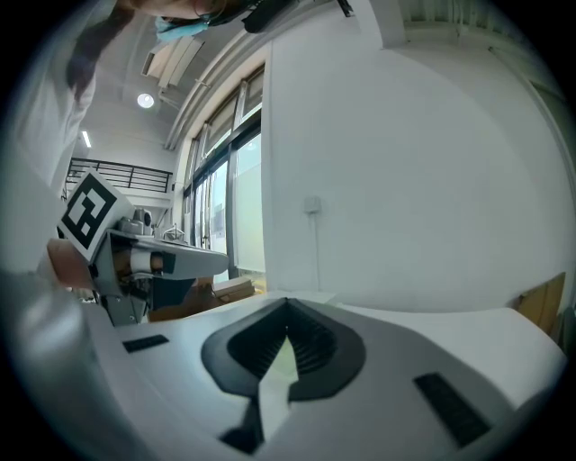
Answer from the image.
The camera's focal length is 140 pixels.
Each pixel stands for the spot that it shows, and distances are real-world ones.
Going straight from the spot at pixel (182, 178) to the spot at pixel (283, 110) covers 159.5 in.
From the spot at pixel (348, 244) to the spot at pixel (175, 169) it is 210.4 in.
Taking depth into account, the spot at pixel (364, 192) and the spot at pixel (227, 113) are 142.6 in apart.
The spot at pixel (348, 244) is at a depth of 23.8 in.
The spot at pixel (283, 110) sits 34.5 in from the camera.
Depth-wise, of the spot at pixel (262, 186) and the spot at pixel (364, 192), the nearer is the spot at pixel (364, 192).
Weighing the spot at pixel (227, 113) against the spot at pixel (182, 178) for camera distance, the nearer is the spot at pixel (227, 113).
